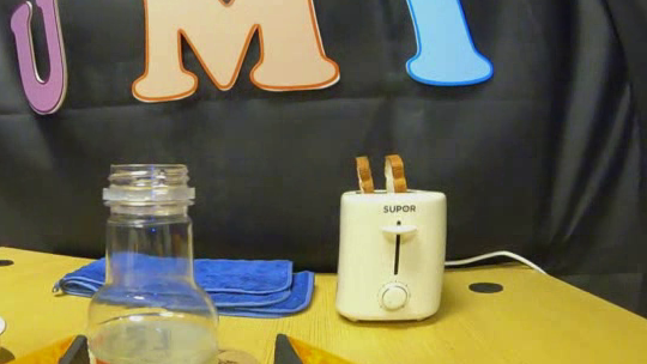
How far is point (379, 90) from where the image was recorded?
2.019 feet

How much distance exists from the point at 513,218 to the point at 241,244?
0.489 meters

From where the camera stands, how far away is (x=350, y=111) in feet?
2.029

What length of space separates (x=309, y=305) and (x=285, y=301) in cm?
3.8

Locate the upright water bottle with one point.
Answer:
(152, 347)

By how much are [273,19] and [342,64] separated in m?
0.147

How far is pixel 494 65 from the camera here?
60.6 cm

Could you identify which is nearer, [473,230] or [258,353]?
[258,353]

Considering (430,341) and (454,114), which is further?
(454,114)

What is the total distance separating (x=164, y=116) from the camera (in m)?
0.628

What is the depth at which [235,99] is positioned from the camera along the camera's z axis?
0.620 metres

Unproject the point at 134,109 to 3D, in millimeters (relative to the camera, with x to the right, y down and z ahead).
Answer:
(-340, -155, 630)

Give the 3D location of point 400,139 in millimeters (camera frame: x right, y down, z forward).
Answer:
(130, -76, 620)

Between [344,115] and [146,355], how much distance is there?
0.546 meters

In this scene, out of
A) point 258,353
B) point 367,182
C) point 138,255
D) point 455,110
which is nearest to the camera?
point 138,255

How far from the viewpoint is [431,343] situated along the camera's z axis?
0.356 m

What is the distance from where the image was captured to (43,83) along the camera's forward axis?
628 mm

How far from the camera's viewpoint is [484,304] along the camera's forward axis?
45.6 cm
